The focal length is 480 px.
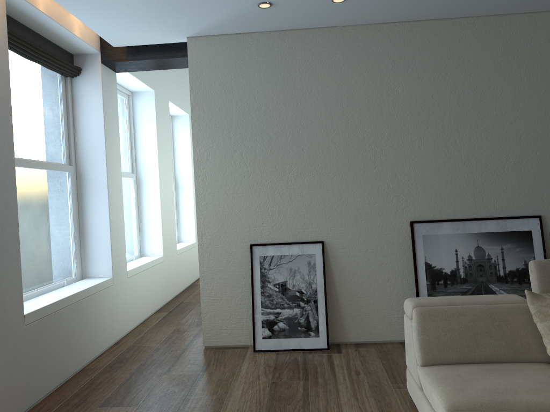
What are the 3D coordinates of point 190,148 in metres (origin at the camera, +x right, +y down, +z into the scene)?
(-1.54, -1.04, 8.68)

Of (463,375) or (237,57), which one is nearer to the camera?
(463,375)

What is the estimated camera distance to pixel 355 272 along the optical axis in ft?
14.8

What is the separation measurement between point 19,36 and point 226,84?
1.76m

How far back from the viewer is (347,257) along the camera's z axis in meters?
4.50

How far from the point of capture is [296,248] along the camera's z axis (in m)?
4.51

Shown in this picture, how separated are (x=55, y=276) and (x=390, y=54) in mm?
3753

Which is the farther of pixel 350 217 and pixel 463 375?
pixel 350 217

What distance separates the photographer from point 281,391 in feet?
11.4

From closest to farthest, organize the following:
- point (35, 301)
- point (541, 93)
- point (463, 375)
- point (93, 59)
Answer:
point (463, 375)
point (35, 301)
point (541, 93)
point (93, 59)

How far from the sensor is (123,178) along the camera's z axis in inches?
246

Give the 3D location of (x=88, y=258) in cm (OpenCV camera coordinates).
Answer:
(-194, 55, 496)

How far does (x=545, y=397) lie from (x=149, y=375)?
290 cm

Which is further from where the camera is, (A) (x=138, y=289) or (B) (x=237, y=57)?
(A) (x=138, y=289)

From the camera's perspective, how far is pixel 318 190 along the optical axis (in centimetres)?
451

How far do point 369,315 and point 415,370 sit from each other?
1537 millimetres

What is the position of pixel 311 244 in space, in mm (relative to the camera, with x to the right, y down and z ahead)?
(348, 363, 4503)

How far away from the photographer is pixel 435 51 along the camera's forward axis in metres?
4.41

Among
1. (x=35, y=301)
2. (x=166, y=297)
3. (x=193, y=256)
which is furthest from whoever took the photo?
(x=193, y=256)

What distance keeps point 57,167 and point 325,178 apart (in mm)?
2571

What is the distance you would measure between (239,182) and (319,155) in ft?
2.64

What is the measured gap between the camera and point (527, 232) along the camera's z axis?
4.35 metres

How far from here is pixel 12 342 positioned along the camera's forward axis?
3.24m
